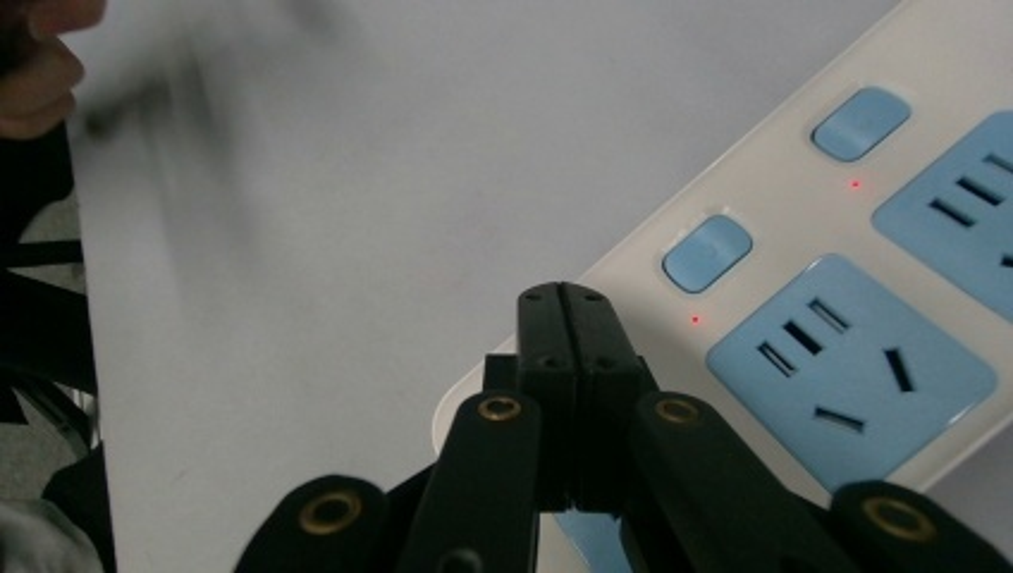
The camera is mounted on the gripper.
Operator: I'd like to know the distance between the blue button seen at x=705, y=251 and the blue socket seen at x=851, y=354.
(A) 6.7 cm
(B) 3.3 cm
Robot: (B)
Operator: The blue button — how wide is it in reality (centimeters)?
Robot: 1.1 cm
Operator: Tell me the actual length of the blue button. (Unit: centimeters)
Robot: 1.8 cm
